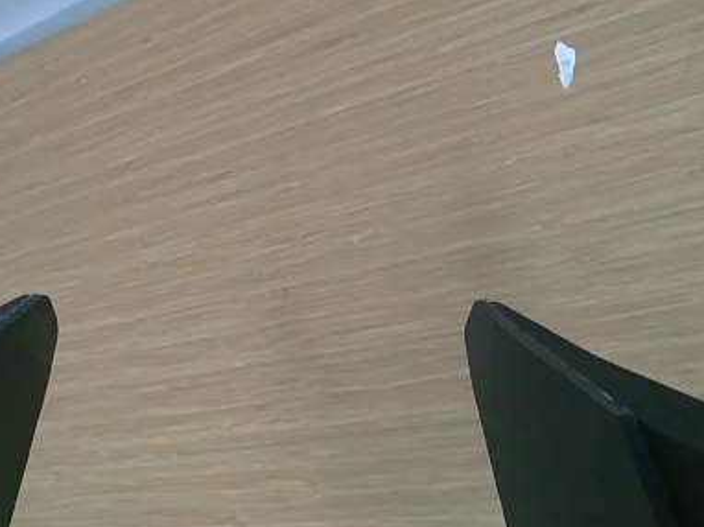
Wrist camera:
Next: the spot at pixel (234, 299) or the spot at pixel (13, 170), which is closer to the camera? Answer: spot at pixel (234, 299)
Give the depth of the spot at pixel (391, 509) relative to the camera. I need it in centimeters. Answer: 38.0
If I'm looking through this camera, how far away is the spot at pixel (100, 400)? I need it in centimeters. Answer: 47.8
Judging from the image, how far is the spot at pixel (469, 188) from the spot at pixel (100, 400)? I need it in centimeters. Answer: 28.0
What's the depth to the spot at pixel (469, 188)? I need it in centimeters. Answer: 40.8
